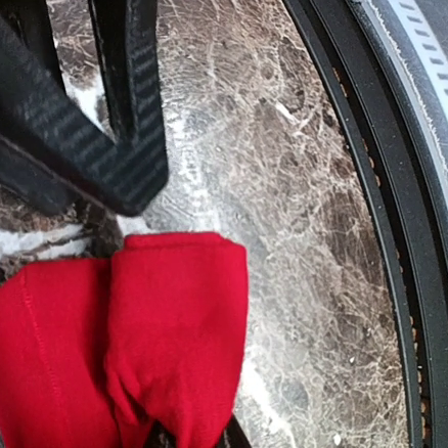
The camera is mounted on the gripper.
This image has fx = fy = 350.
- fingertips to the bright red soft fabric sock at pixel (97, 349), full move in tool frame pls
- Shift 2.6 cm to the left, 2.1 cm up and 0.8 cm forward.
